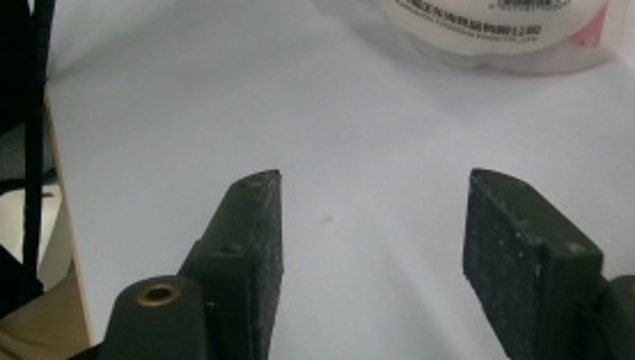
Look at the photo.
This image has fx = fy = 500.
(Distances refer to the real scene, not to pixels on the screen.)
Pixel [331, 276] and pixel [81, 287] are 11.1 cm apart.
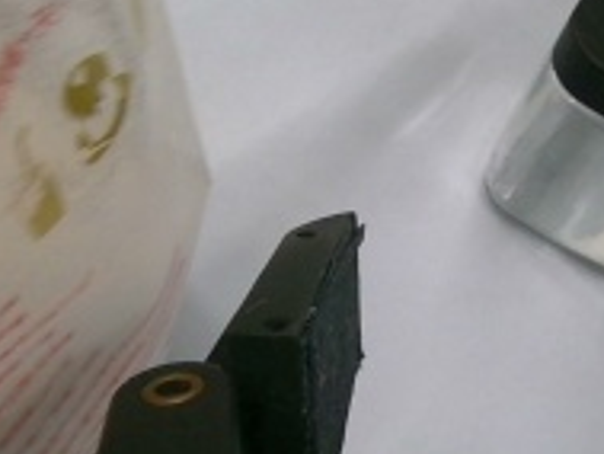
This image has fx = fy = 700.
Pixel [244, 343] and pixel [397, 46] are 23.3 cm apart.
